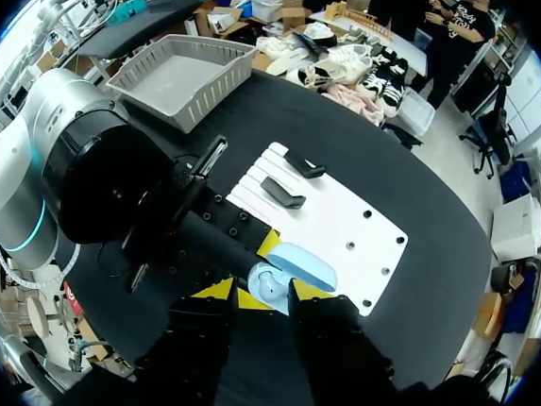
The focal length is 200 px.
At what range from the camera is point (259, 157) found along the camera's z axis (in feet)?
1.110

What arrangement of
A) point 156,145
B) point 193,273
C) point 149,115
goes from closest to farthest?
point 156,145 < point 193,273 < point 149,115

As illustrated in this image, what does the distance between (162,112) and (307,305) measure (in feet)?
1.135

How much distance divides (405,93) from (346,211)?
4.755 feet

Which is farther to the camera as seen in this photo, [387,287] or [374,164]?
[374,164]

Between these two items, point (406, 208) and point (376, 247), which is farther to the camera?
point (406, 208)

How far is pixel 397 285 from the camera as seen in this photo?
276 millimetres

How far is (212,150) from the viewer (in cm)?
13.4

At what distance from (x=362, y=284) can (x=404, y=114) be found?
4.246 feet

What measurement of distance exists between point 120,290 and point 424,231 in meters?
0.590

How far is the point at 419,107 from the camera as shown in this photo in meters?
1.050

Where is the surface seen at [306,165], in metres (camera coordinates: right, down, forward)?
(0.055, -0.057, 0.299)

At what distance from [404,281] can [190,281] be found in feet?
1.136

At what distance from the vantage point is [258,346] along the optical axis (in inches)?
9.88

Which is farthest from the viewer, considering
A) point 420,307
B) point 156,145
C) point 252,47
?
point 252,47

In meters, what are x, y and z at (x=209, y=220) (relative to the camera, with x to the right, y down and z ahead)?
(-0.040, 0.011, 0.126)

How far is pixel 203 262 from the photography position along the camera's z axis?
12.4 cm

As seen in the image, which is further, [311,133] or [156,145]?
[311,133]

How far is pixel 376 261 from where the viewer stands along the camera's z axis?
0.283 meters

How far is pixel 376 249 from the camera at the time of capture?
0.288 metres

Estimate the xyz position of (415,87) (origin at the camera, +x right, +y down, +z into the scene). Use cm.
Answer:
(140.9, -111.2, 129.1)

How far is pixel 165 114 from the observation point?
0.912 feet

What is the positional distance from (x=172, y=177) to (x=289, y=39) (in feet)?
3.272
